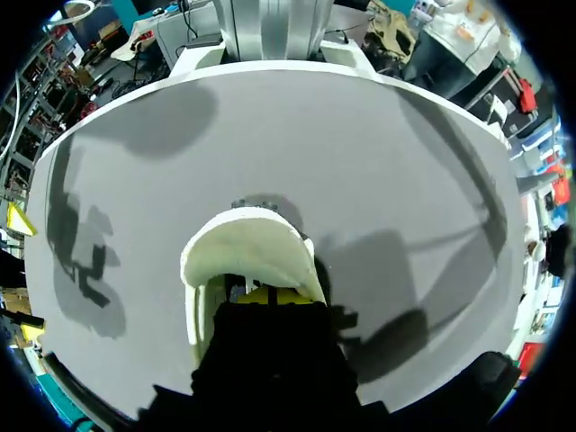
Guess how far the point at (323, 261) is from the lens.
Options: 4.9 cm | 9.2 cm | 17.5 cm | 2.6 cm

17.5 cm

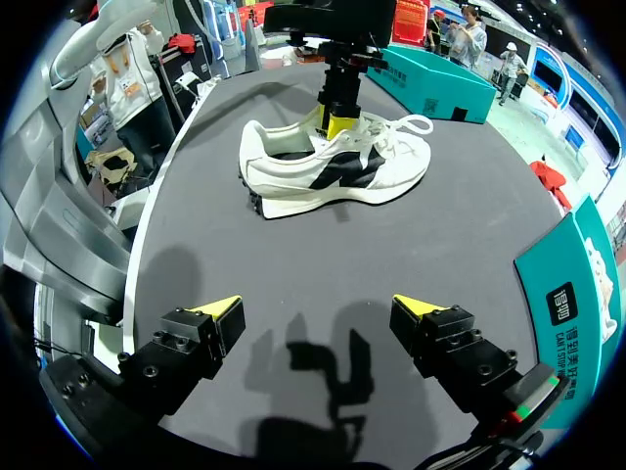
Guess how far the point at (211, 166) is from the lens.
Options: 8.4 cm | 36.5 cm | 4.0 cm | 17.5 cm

36.5 cm

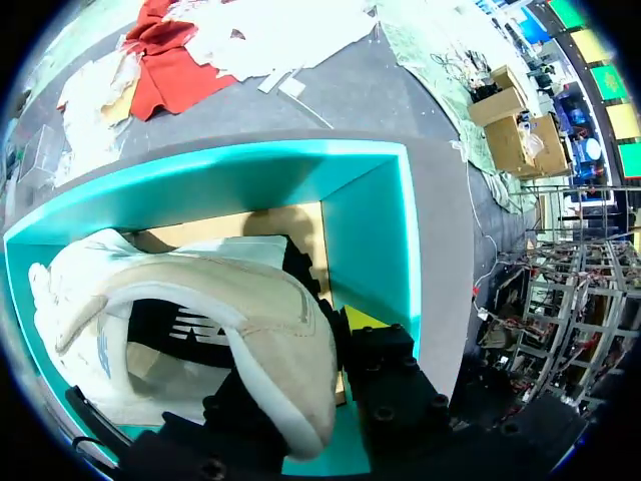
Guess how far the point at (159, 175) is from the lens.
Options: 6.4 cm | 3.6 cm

6.4 cm

